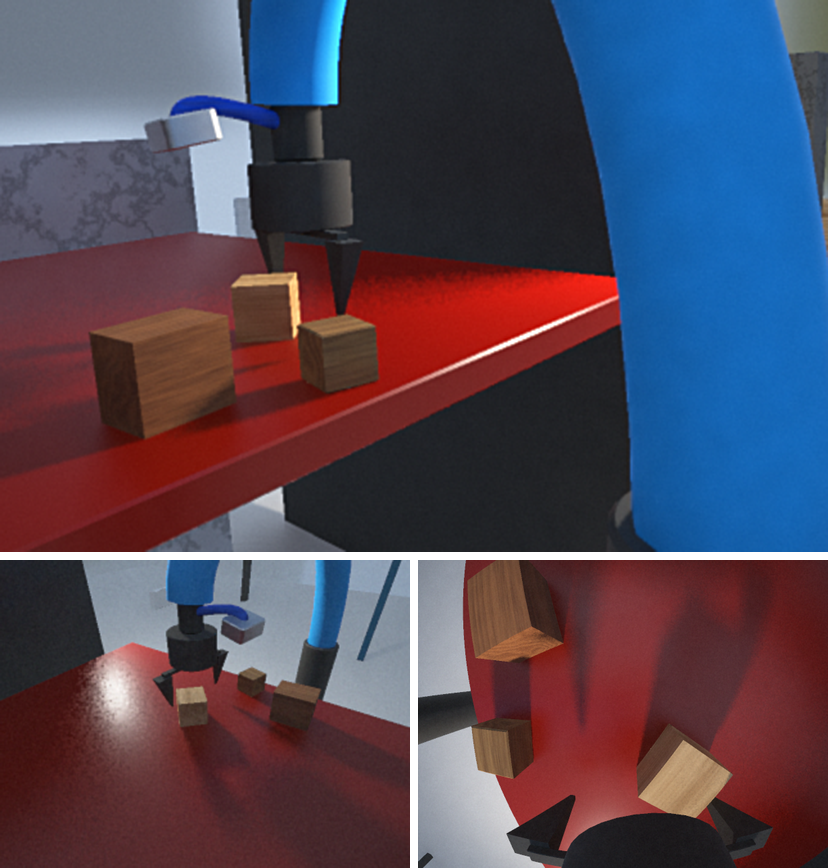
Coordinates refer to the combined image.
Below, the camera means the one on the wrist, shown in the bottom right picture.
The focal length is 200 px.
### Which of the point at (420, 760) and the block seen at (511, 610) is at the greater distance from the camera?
the point at (420, 760)

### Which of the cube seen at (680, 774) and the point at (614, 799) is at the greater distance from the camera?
the point at (614, 799)

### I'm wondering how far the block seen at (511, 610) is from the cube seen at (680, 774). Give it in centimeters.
14.9 cm

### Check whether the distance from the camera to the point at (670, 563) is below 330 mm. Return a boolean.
true

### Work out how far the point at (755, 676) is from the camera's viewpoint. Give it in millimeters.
154 mm

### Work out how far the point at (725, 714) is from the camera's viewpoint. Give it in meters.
0.161 m

